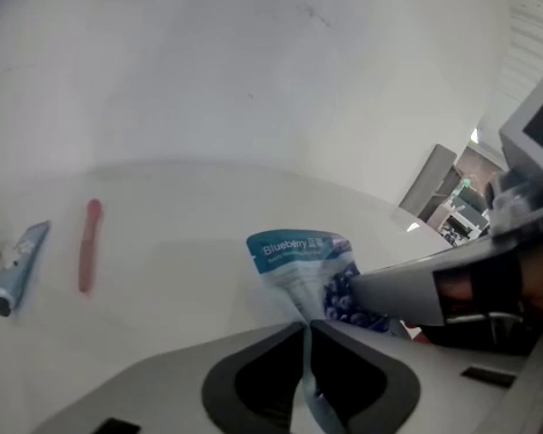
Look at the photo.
Say the depth of point (172, 253). Answer: about 14.8 cm
Say the depth of the sachet at (301, 273). Answer: about 12.2 cm
Say the depth of point (427, 187). Answer: about 78.2 cm
Say the depth of point (363, 115). Answer: about 40.5 cm
Say the depth of point (174, 306). Answer: about 11.1 cm
Say the depth of point (222, 193). Answer: about 24.4 cm
From the camera, how far is point (224, 168)? Answer: about 30.8 cm
